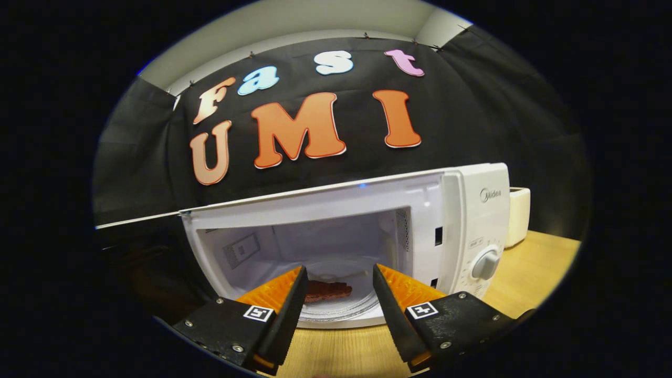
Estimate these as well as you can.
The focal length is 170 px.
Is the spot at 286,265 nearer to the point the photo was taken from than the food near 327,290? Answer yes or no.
no
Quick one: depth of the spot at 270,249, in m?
0.380 m
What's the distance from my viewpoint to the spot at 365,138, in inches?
22.5 in
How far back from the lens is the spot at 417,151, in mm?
572 mm
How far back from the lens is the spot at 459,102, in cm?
54.3 cm
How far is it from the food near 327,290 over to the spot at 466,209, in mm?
257 mm
